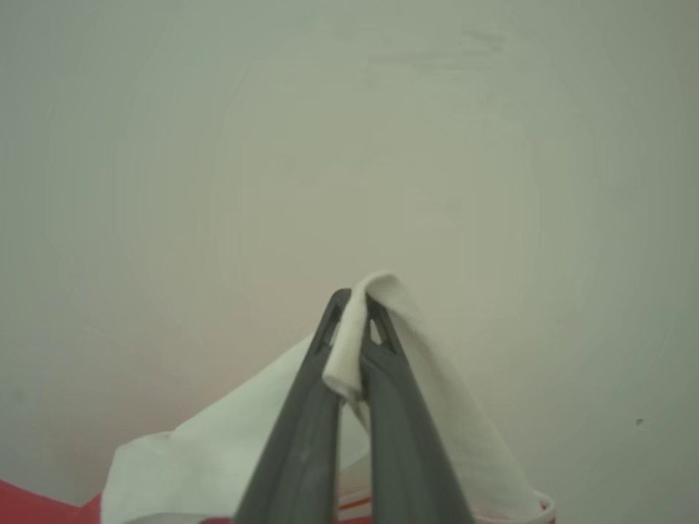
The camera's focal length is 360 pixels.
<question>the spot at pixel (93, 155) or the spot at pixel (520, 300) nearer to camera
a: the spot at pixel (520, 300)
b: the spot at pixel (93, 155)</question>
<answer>a: the spot at pixel (520, 300)</answer>
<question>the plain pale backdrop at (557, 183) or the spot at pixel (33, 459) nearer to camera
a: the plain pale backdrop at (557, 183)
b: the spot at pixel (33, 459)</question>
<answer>a: the plain pale backdrop at (557, 183)</answer>
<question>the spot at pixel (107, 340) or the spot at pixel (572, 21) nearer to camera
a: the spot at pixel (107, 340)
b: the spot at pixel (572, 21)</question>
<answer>b: the spot at pixel (572, 21)</answer>
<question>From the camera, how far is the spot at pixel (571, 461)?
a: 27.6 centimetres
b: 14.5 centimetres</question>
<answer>a: 27.6 centimetres</answer>
